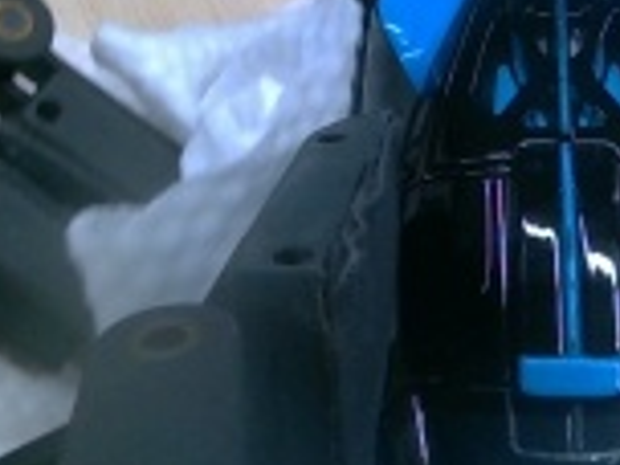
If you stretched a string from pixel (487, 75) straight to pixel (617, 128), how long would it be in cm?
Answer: 1.7 cm.
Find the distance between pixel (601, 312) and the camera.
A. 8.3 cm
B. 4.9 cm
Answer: A.
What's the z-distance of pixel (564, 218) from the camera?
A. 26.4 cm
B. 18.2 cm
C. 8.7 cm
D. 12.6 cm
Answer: C.
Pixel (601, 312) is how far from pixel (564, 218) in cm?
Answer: 1.0 cm.
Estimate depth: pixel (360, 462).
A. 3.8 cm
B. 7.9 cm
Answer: B.
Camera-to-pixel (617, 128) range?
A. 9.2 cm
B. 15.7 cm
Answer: A.
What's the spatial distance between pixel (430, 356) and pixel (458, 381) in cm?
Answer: 0.4 cm.
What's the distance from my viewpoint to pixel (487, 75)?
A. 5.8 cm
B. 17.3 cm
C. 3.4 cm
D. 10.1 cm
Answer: D.
